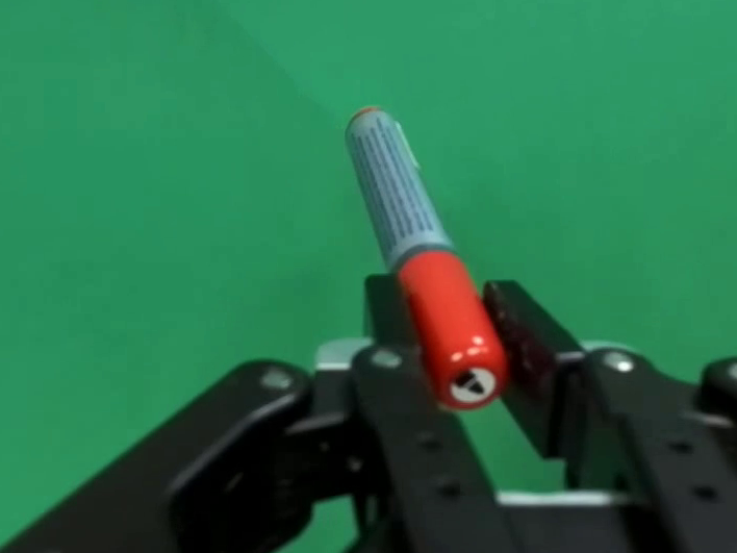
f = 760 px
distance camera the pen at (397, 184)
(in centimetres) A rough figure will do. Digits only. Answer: 20
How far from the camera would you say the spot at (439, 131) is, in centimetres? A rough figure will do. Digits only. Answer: 35
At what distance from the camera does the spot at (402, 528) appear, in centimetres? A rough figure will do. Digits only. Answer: 9
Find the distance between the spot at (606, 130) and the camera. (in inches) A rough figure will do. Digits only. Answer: 13
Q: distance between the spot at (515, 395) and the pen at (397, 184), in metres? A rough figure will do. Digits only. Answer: 0.07
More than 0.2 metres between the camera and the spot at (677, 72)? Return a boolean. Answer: True
